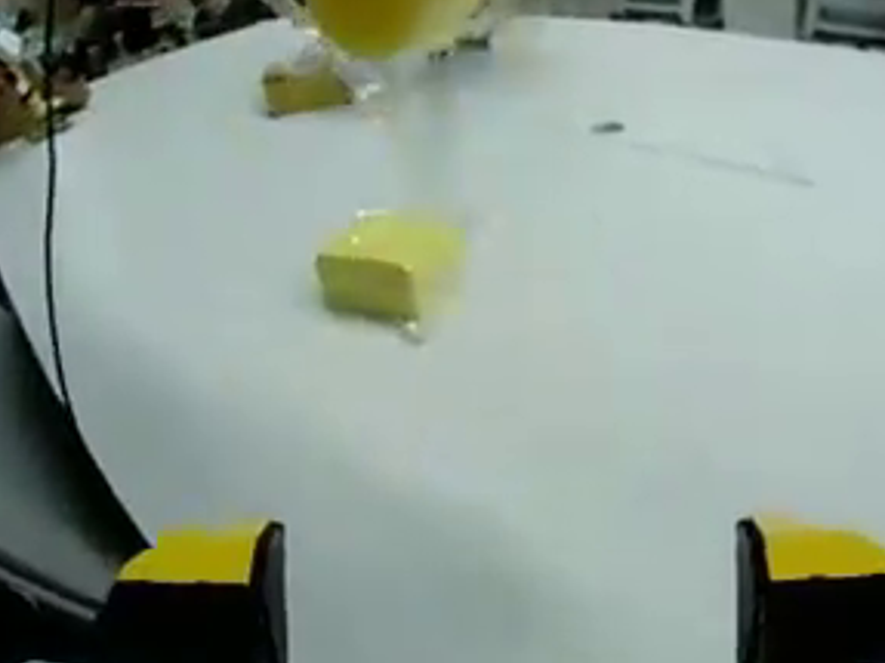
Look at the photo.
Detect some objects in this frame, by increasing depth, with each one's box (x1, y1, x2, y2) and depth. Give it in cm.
- yellow wrapped block: [318, 213, 466, 324]; 42.3 cm
- yellow wrapped block: [262, 65, 355, 117]; 89.6 cm

